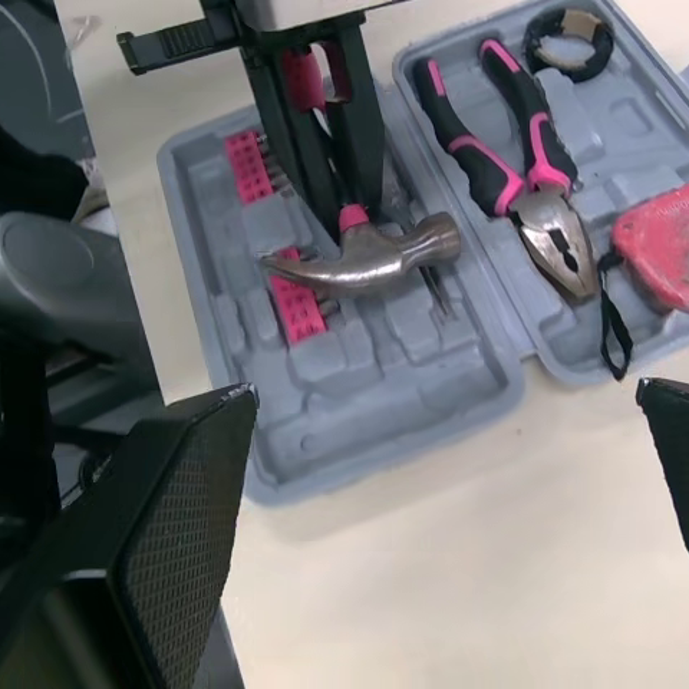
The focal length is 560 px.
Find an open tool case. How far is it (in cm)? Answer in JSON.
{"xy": [379, 415], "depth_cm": 23.8}
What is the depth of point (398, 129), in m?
0.28
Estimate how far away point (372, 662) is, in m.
0.21
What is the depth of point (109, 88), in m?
0.34
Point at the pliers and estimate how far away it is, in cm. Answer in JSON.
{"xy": [553, 224], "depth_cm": 24.9}
